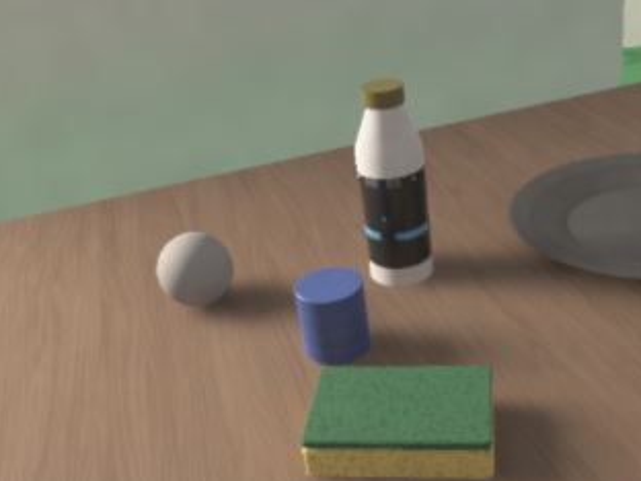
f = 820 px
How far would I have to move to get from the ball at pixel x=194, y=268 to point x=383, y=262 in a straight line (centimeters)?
14.0 cm
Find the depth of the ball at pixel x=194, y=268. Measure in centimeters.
60.6 cm
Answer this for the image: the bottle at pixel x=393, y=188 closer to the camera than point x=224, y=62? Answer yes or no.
yes
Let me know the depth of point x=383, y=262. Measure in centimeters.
61.9 cm
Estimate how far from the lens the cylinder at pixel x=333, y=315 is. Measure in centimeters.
52.8 cm
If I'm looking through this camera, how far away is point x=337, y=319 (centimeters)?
52.9 cm
